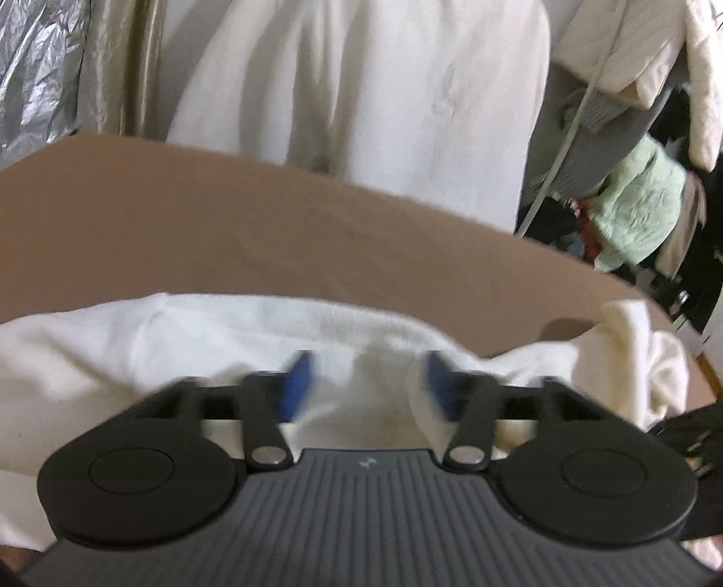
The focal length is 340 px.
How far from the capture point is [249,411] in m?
0.082

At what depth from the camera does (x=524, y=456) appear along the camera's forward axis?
6.1cm

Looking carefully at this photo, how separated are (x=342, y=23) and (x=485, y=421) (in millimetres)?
653

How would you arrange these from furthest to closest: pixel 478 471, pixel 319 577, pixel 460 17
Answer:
pixel 460 17, pixel 478 471, pixel 319 577

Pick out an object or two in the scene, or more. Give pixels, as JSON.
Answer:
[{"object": "fleece", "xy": [136, 343]}, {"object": "brown table", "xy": [271, 226]}]

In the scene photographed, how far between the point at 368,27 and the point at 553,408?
2.070ft

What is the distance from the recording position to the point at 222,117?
1.868ft

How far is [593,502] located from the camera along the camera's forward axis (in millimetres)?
45

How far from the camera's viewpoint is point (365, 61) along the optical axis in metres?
0.480

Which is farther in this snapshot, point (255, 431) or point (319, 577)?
point (255, 431)

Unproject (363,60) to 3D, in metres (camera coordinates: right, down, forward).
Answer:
(-0.009, -0.411, 0.481)

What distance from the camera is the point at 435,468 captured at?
2.45 inches

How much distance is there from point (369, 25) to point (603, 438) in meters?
0.648

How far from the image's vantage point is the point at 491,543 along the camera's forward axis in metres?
0.043

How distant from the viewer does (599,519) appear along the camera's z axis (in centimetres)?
4.0

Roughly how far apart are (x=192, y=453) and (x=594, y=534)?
0.081 meters

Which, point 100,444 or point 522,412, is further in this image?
point 522,412

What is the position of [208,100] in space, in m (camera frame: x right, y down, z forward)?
(-0.325, -0.400, 0.544)
